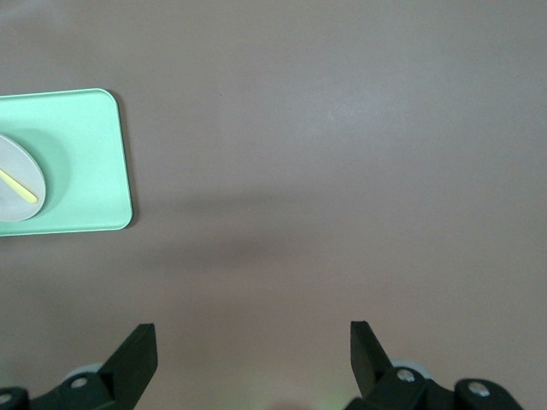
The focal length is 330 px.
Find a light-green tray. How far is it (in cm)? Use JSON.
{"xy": [69, 130], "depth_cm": 62.2}
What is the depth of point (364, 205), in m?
0.617
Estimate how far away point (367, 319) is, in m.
0.657
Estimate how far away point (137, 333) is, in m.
0.136
